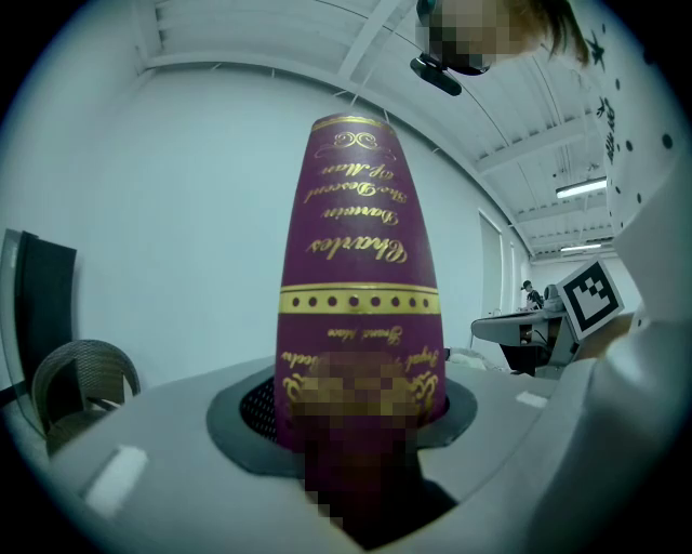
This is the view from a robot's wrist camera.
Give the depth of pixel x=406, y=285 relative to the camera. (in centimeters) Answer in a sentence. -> From the viewpoint of this photo, pixel x=406, y=285 is 6.2 cm away.
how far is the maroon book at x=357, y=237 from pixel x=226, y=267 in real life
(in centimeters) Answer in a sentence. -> The estimated distance from the maroon book at x=357, y=237 to pixel x=226, y=267 is 80.2 cm.
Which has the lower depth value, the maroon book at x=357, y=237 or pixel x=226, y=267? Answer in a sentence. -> For the maroon book at x=357, y=237 versus pixel x=226, y=267, closer to the camera is the maroon book at x=357, y=237.
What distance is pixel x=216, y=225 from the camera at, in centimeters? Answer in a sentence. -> Pixel x=216, y=225 is at a depth of 63.6 cm.
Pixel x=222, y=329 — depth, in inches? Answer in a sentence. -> Pixel x=222, y=329 appears at a camera distance of 24.7 in.
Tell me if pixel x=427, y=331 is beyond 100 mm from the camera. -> No.
